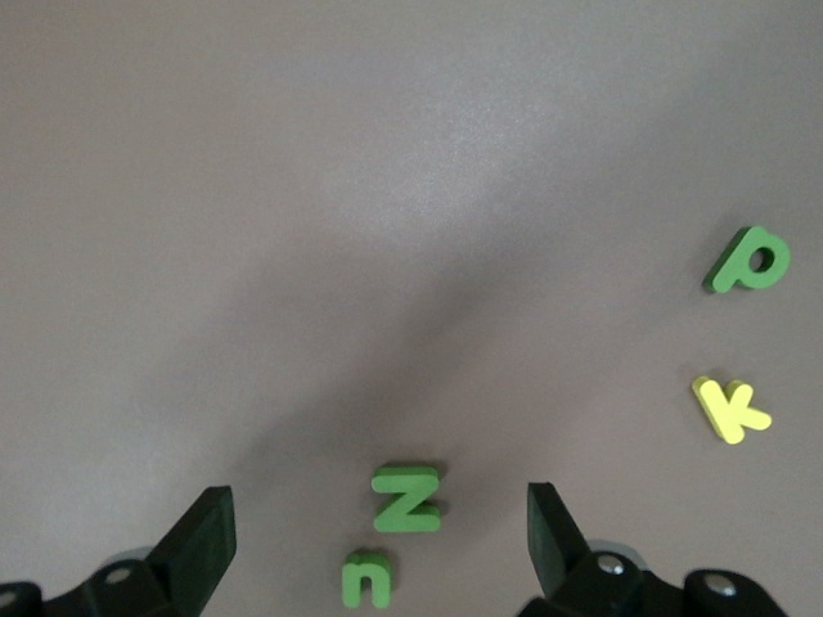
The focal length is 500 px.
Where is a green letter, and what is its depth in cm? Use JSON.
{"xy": [404, 513], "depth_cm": 23.5}
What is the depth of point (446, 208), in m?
0.218
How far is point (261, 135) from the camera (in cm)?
21.4
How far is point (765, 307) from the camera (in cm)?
22.3
